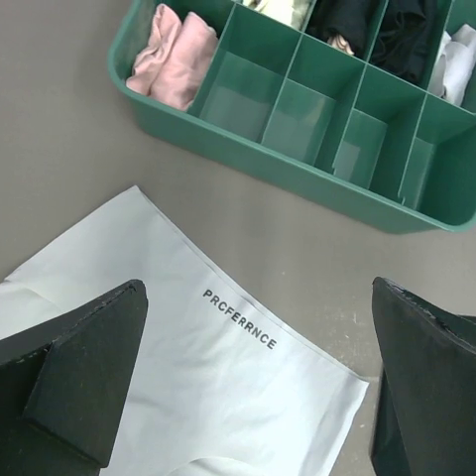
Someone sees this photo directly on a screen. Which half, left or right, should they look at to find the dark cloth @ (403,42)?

right

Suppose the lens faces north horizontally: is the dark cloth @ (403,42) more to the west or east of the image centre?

east

